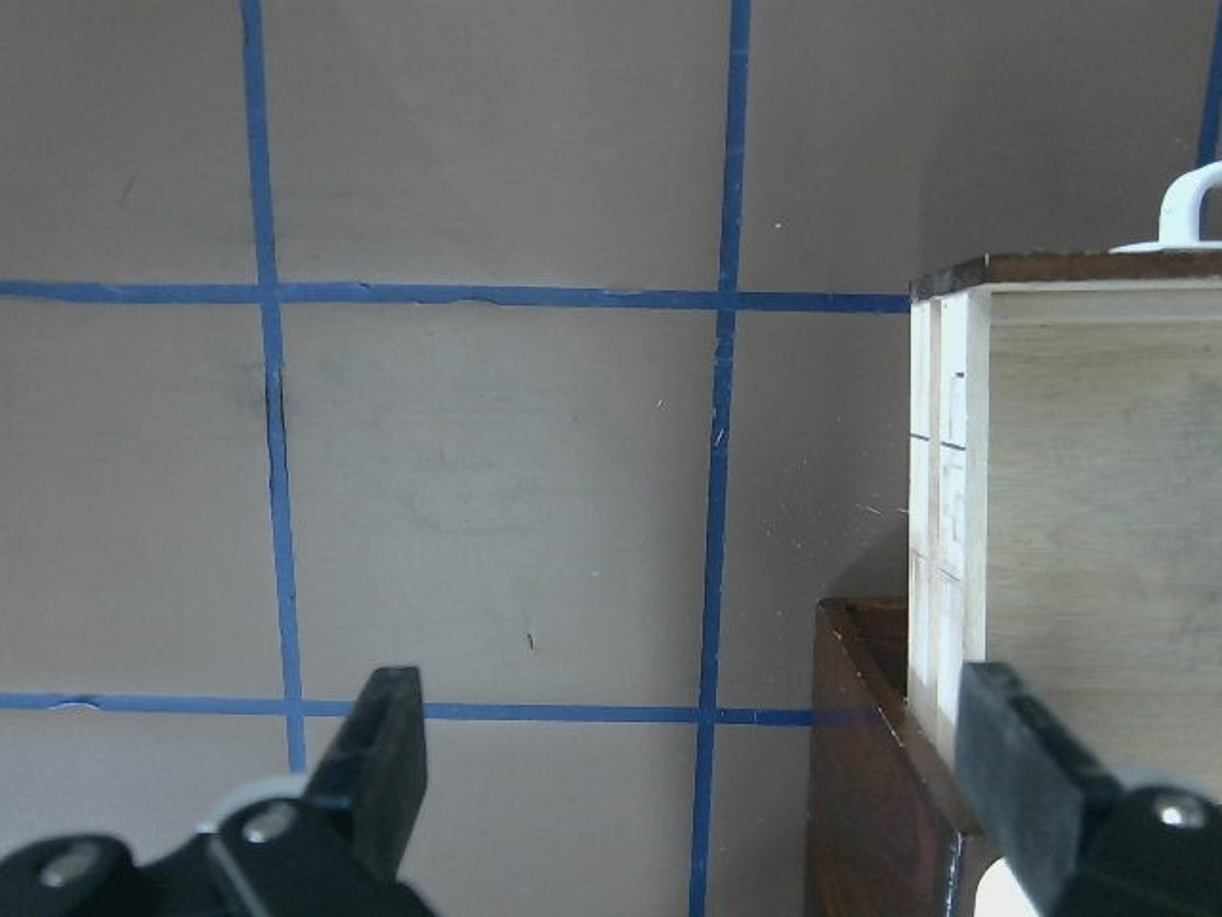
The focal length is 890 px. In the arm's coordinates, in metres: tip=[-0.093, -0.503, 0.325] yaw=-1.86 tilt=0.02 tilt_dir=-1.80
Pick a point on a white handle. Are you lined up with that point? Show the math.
White handle: at (1186, 195)
Going straight down, the gripper lands at: (650, 404)
Gap right in the picture: about 0.197 m
Gap up in the picture: about 0.095 m
Picture right, in the arm's axes = (cos(yaw), sin(yaw)) = (cos(-1.86), sin(-1.86)) = (-0.285, -0.958)
Picture up, in the arm's axes = (-sin(yaw), cos(yaw)) = (0.958, -0.285)
Move = gap right * picture right + gap up * picture up = 0.197 * (-0.285, -0.958) + 0.095 * (0.958, -0.285) = (0.035, -0.216) m
Target = tip + move = (-0.093, -0.503) + (0.035, -0.216) = (-0.058, -0.719) m
Distance to move = sqrt(0.035^2 + (-0.216)^2) = 0.219 m
Lined up (within 0.02 m)? 0.219 >= 0.02, so no
